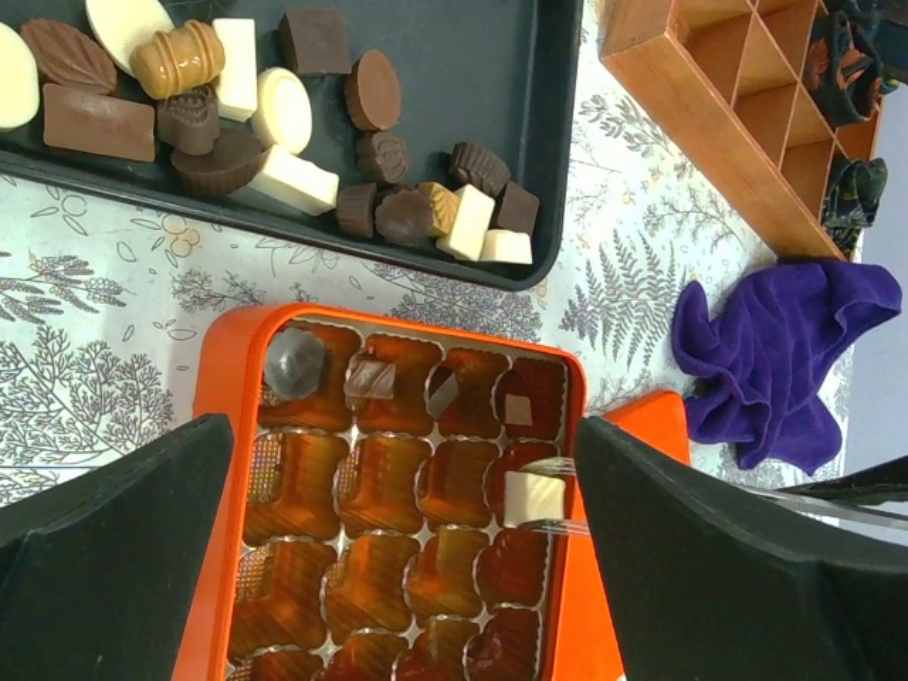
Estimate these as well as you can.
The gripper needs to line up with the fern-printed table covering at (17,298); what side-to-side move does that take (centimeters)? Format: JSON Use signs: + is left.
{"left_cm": 13.9}

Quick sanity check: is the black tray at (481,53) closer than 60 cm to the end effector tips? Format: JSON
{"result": true}

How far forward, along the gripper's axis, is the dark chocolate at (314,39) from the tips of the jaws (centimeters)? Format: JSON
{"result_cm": 19.1}

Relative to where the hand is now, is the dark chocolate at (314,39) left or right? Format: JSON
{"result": "left"}

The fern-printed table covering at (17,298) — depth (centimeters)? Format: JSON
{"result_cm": 21.7}

